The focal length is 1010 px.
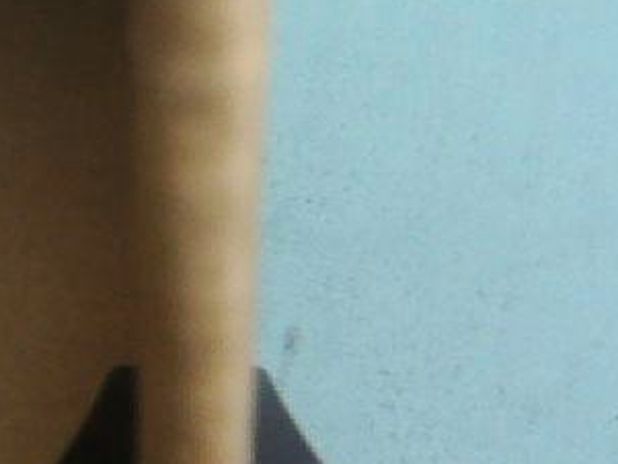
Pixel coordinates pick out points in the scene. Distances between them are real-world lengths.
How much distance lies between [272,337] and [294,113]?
97 millimetres

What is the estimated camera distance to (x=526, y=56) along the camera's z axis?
1.517ft

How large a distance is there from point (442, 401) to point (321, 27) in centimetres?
16.7

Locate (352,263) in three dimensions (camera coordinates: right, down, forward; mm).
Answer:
(17, 13, 426)

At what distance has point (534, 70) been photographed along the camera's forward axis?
1.514 feet

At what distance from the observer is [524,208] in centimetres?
44.5

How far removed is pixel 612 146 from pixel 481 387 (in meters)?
0.122

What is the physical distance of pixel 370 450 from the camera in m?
0.409

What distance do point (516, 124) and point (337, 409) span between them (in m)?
0.147

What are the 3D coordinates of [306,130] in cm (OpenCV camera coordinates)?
(-0.1, -4.4, 43.6)

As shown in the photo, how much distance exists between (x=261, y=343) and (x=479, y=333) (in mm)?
89

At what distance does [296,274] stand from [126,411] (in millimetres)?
316

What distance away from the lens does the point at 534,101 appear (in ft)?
1.502

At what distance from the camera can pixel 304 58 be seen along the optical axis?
17.48 inches

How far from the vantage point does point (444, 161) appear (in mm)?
444

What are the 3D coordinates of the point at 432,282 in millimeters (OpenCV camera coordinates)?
(50, 20, 430)

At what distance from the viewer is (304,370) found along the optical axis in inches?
16.22

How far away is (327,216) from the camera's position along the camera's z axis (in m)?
0.429
